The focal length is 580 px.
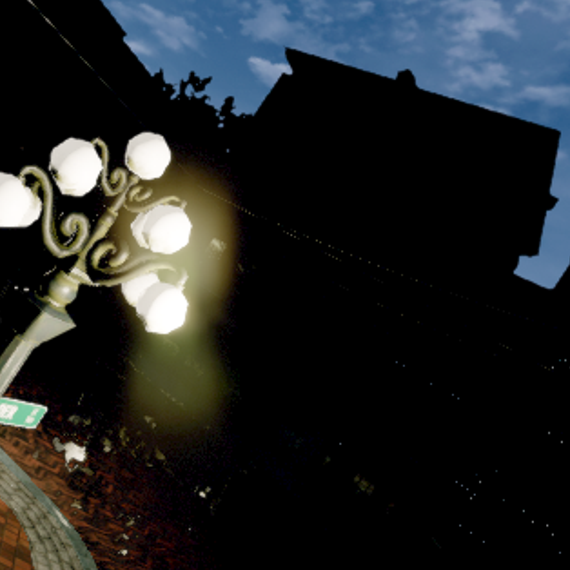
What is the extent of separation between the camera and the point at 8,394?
9548 millimetres

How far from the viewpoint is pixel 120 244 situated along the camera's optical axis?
2.89 meters

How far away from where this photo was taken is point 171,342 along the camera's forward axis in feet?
80.9

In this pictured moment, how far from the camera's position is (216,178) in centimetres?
2115

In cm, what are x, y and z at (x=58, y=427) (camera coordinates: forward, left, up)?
(982, 410, -258)

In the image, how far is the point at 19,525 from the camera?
6.08 metres

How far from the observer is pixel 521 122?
74.6ft

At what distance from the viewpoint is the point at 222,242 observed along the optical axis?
25621mm

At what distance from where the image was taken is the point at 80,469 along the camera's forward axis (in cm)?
879

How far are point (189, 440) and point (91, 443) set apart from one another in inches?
233

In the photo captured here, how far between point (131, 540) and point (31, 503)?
173 cm

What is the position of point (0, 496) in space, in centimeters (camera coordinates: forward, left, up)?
(629, 336, -250)

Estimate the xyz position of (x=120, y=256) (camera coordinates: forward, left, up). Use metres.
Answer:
(2.88, 0.86, 0.14)

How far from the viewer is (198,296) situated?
81.3ft

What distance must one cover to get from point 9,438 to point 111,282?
6494mm
